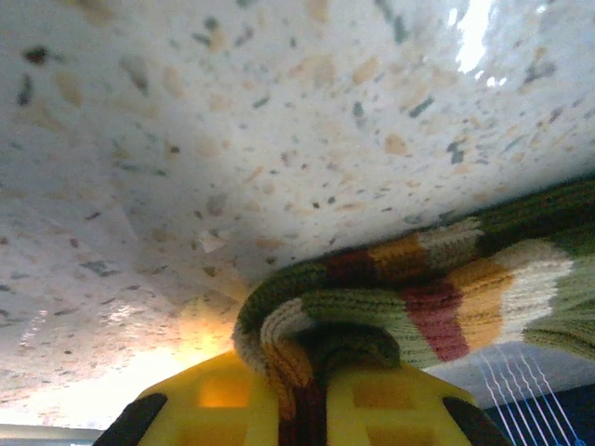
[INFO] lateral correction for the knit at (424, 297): Right.
